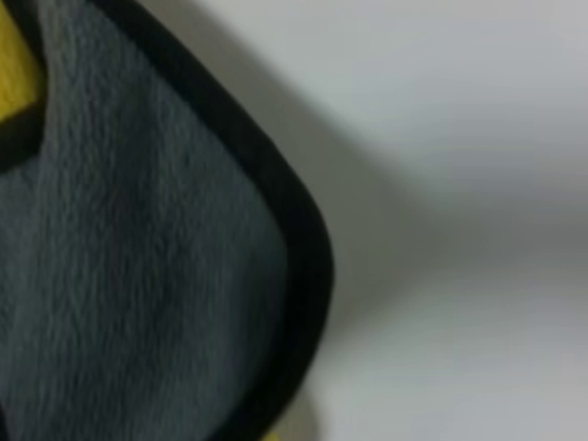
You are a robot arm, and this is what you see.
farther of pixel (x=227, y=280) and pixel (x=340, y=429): pixel (x=340, y=429)
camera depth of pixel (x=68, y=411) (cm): 17.9
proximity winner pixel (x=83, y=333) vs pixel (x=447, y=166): pixel (x=83, y=333)
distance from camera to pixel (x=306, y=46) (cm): 20.3
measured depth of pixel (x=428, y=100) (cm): 20.8
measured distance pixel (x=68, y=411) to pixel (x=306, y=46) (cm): 10.7
